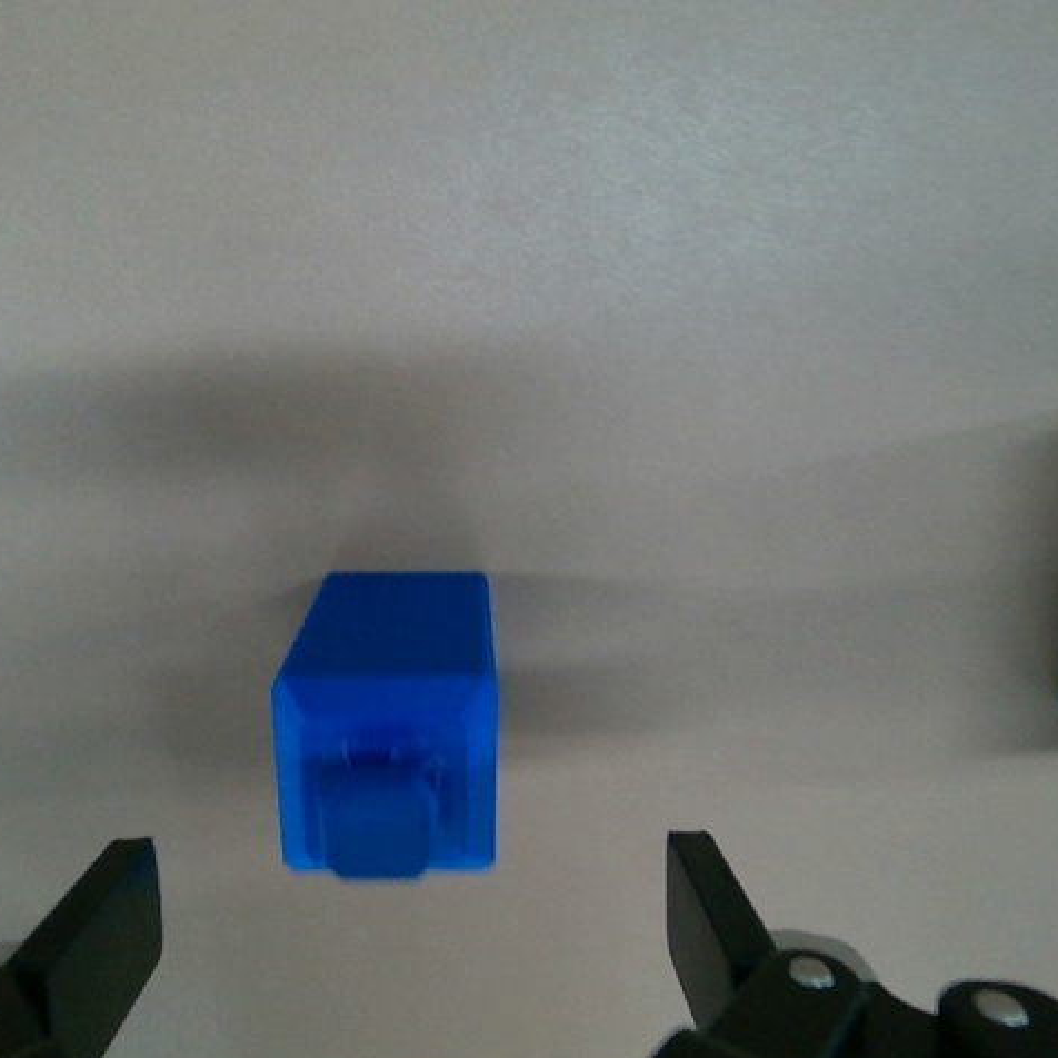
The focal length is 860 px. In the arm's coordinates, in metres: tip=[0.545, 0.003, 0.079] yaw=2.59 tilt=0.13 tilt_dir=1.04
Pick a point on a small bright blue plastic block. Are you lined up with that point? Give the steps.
Small bright blue plastic block: at (387, 683)
Going straight down, the gripper lands at: (425, 780)
Error right in the image ≈ -0.007 m
Error up in the image ≈ 0.018 m
Image right, in the arm's axes = (cos(yaw), sin(yaw)) = (cos(2.59), sin(2.59)) = (-0.852, 0.524)
Image up, in the arm's axes = (-sin(yaw), cos(yaw)) = (-0.524, -0.852)
Move = error right × image right + error up × image up = -0.007 × (-0.852, 0.524) + 0.018 × (-0.524, -0.852) = (-0.003, -0.019) m
Target = tip + move = (0.545, 0.003) + (-0.003, -0.019) = (0.542, -0.016) m
Distance to move = √((-0.003)² + (-0.019)²) = 0.019 m
Lined up (within 0.02 m)? 0.019 < 0.02, so yes
